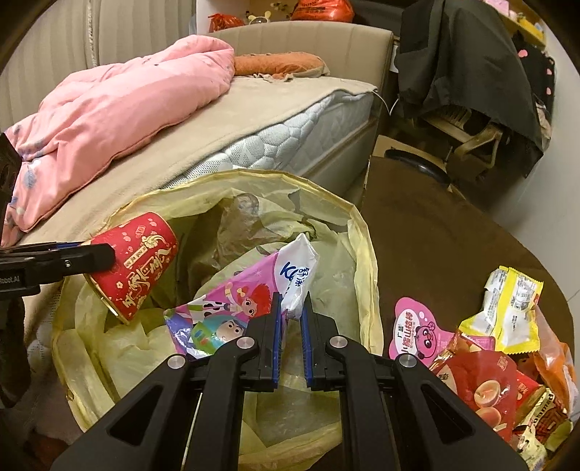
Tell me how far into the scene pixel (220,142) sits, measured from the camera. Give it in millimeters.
About 304 millimeters

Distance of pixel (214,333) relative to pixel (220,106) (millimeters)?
About 517 millimeters

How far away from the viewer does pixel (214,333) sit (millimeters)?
About 122 millimeters

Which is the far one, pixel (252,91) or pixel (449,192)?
Pixel (252,91)

